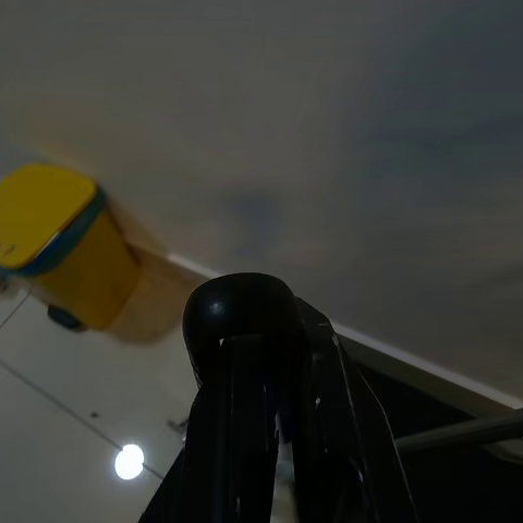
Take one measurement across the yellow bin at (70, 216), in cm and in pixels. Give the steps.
Actual size ≈ 19.3 cm
Edge pixels: (31, 279), (93, 182)
Size in the image = √((93 - 31)² + (279 - 182)²) = 115 px
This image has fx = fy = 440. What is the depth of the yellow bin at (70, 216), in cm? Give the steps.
Depth = focal length × actual size / size in the image = 440 × 19.3 / 115 = 73.8 cm
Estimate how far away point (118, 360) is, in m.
0.862
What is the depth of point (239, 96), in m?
0.422
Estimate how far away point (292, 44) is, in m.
0.349
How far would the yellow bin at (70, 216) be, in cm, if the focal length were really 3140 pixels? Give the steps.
Depth = focal length × actual size / size in the image = 3140 × 19.3 / 115 = 527.0 cm
